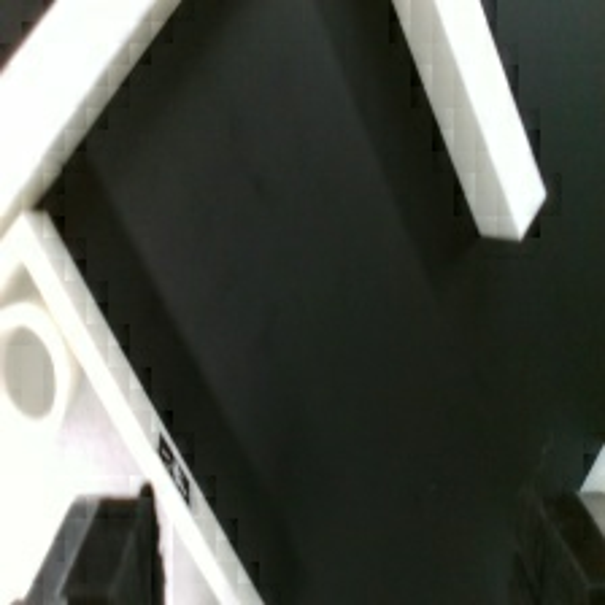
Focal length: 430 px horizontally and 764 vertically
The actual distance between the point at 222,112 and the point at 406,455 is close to 14.6 cm.
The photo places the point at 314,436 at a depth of 22.8 cm.
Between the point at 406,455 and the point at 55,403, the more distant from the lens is the point at 406,455.
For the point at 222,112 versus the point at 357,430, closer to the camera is the point at 222,112.
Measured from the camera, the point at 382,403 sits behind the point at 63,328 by 6.9 cm.
